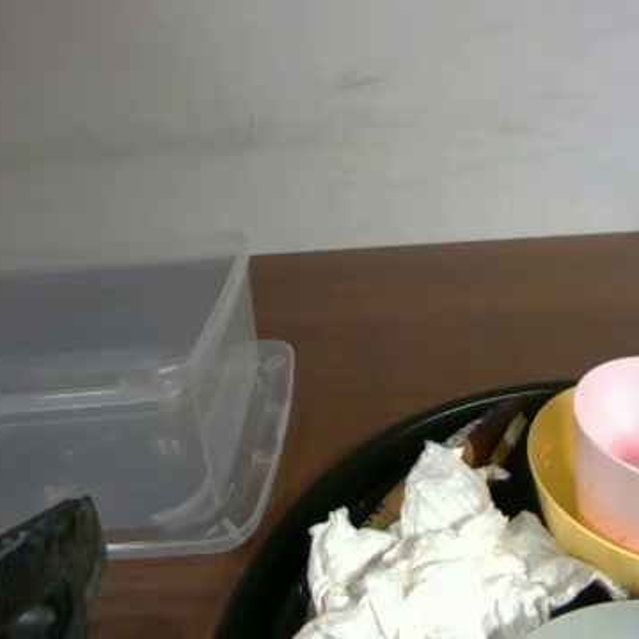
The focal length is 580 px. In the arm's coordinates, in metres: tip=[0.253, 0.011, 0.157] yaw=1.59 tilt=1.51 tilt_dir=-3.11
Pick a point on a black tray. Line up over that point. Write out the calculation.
Black tray: pixel (265, 613)
Where the gripper would land: below the picture
Gap right in the picture ≈ -0.064 m
Gap up in the picture ≈ 0.091 m
Picture right, in the arm's axes = (cos(yaw), sin(yaw)) = (cos(1.59), sin(1.59)) = (-0.019, 1.000)
Picture up, in the arm's axes = (-sin(yaw), cos(yaw)) = (-1.000, -0.019)
Move = gap right × picture right + gap up × picture up = -0.064 × (-0.019, 1.000) + 0.091 × (-1.000, -0.019) = (-0.090, -0.066) m
New position = tip + move = (0.253, 0.011) + (-0.090, -0.066) = (0.163, -0.055) m
Length of the move = √((-0.090)² + (-0.066)²) = 0.112 m
Lined up before moving (within 0.02 m)? 0.112 ≥ 0.02, so no
